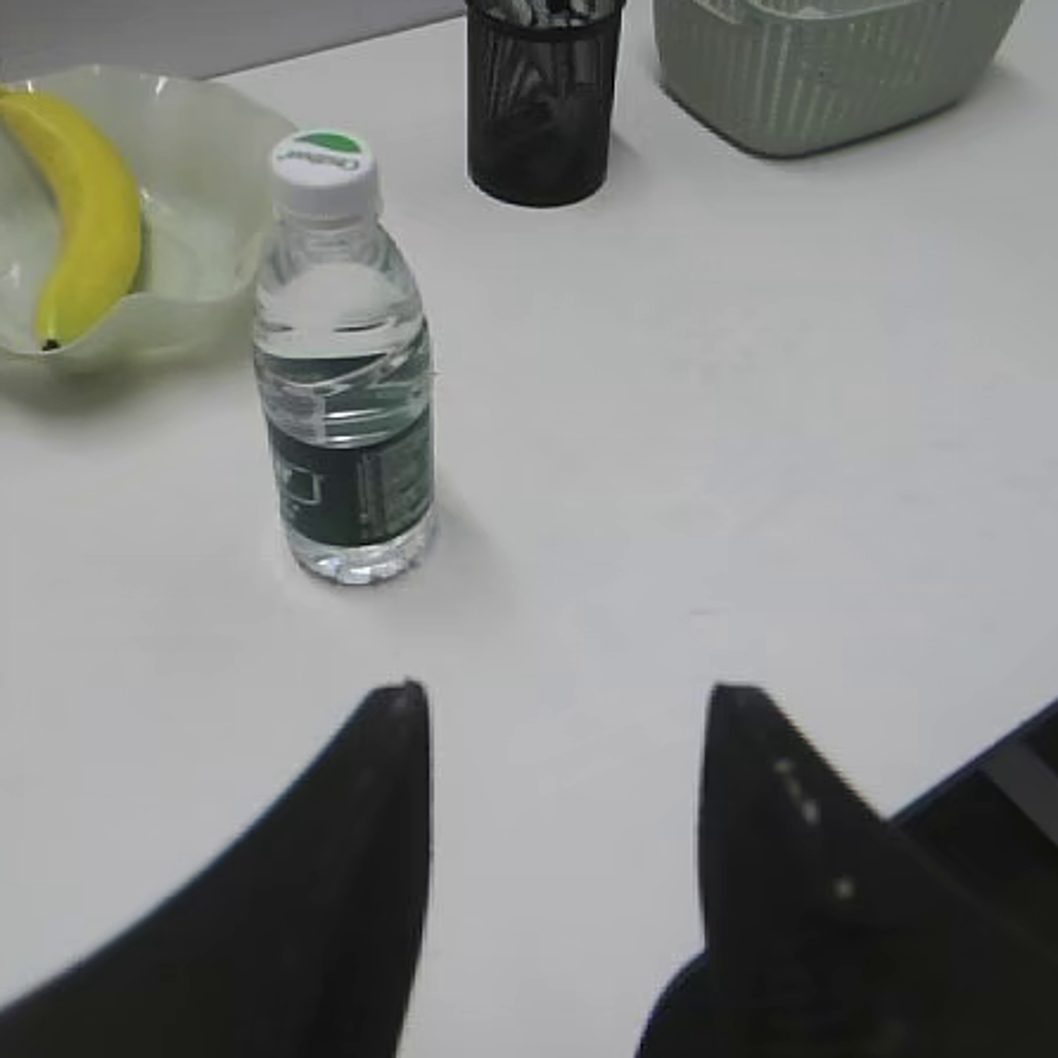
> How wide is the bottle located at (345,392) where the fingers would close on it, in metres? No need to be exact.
0.06 m
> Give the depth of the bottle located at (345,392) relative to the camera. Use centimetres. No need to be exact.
37 cm
